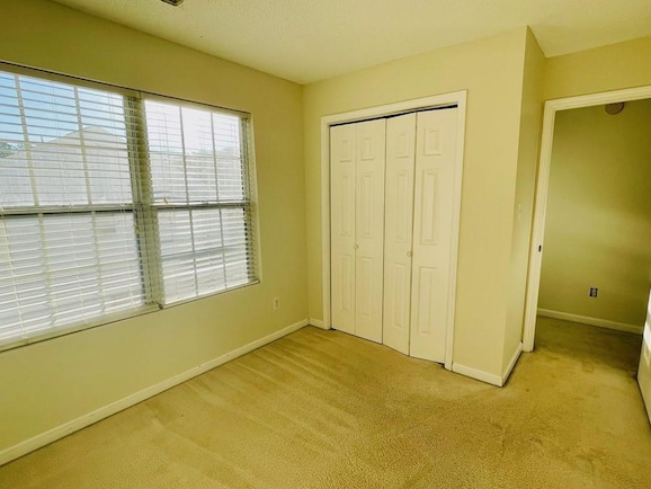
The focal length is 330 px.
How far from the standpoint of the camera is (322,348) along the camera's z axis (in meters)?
2.96

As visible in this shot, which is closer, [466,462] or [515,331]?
[466,462]

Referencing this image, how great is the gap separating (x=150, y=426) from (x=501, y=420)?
7.03 ft

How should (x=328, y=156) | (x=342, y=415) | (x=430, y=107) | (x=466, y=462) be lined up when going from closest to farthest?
(x=466, y=462) → (x=342, y=415) → (x=430, y=107) → (x=328, y=156)

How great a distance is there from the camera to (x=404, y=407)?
84.4 inches

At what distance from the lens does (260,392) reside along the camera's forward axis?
234 cm

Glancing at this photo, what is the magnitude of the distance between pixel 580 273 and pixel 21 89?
461 cm

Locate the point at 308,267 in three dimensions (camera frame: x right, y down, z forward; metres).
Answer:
(-0.17, 0.24, 3.43)

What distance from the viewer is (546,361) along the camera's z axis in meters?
2.66

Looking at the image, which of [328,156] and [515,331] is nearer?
[515,331]

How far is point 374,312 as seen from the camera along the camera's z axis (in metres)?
3.02

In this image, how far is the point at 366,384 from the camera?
2400 mm

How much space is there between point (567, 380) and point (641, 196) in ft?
6.33

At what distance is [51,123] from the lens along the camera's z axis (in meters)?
1.84

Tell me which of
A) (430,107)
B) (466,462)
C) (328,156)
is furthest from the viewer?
(328,156)

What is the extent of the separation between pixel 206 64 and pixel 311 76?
0.89 m

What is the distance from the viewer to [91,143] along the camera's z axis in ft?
6.49

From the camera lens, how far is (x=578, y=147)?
3211 mm

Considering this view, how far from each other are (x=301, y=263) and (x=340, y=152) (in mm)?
1148

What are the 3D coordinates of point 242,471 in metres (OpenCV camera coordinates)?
(-0.42, 1.15, 1.69)

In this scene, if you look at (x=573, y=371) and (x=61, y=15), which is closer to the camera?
(x=61, y=15)

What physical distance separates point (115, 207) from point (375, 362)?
2.18 metres

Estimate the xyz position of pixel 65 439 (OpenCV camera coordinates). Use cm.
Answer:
(-149, 113, 195)
